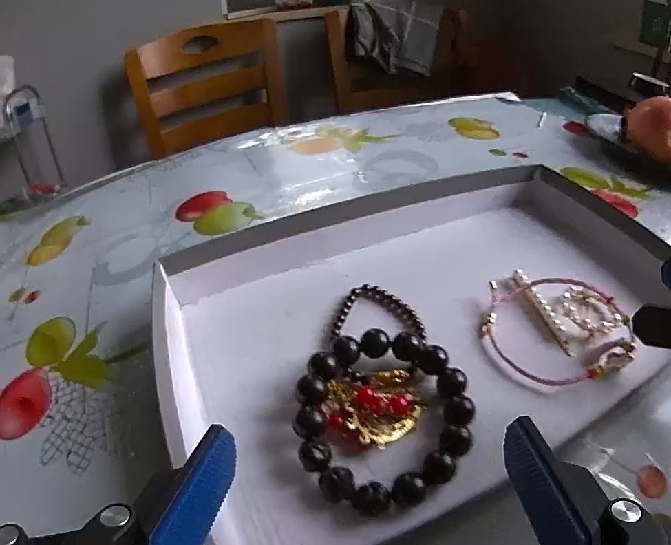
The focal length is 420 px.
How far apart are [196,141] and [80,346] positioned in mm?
984

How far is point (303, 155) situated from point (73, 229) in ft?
0.844

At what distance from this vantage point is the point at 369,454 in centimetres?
16.7

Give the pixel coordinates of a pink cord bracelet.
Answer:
(510,363)

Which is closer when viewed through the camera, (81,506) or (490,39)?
(81,506)

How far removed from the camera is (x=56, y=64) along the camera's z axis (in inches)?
35.04

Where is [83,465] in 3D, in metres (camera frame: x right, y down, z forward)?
(-0.130, 0.092, 0.170)

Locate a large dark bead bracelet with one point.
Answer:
[451,380]

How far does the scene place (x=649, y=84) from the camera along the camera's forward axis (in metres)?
0.550

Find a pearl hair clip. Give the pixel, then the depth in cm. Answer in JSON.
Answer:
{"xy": [544, 318], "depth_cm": 21.6}

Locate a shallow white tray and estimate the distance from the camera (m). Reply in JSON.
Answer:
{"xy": [169, 346], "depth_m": 0.196}

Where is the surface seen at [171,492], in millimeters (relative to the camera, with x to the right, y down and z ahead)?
(-38, 48, 81)

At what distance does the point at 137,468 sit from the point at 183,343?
77 mm

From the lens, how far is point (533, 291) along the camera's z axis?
9.06 inches

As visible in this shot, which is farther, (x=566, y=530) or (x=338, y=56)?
(x=338, y=56)

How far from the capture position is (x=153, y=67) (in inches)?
37.52

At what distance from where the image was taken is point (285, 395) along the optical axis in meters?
0.197

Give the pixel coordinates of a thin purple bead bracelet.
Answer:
(345, 305)

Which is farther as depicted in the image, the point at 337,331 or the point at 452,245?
the point at 452,245

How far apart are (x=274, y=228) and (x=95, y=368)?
0.463 feet

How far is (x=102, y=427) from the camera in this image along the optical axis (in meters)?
0.189

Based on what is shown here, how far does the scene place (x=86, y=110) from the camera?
997 mm
